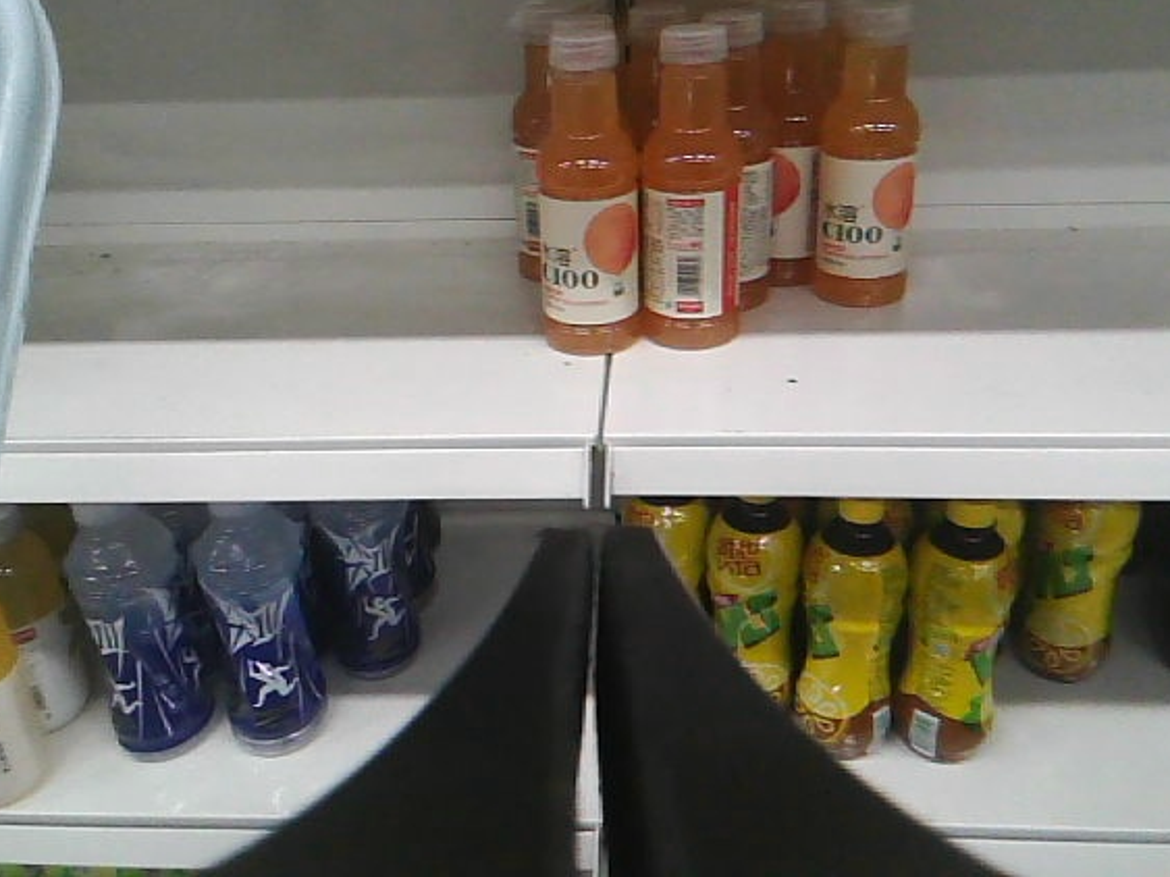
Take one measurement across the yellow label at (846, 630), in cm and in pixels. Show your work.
Physical size: about 5.5 cm
Edges: (807, 624), (891, 637)
Size in pixels = sqrt((891 - 807)^2 + (637 - 624)^2) = 85 px
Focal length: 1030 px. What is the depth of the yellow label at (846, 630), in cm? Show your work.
Distance from the camera = focal length * physical size / size in pixels = 1030 * 5.5 / 85 = 66.6 cm
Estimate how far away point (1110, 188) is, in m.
0.823
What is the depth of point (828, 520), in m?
0.683
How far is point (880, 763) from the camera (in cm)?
71.6
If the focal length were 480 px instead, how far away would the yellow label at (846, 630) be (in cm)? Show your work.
Distance from the camera = focal length * physical size / size in pixels = 480 * 5.5 / 85 = 31.1 cm
